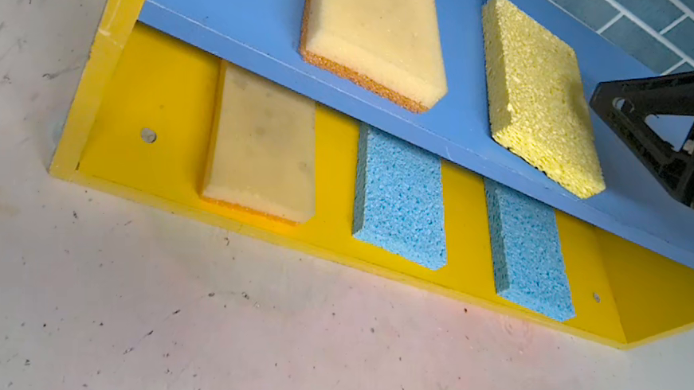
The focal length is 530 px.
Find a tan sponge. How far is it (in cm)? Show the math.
Location: (261, 142)
Endpoints: (214, 135), (315, 151)
Apparent span = √((315 − 214)² + (151 − 135)²) = 102 px
Physical span ≈ 6.8 cm
Distance from the camera = focal length × physical span ÷ apparent span = 530 × 6.8 ÷ 102 = 35.3 cm
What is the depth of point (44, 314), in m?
0.264
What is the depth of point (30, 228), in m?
0.279
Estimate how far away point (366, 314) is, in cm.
36.8
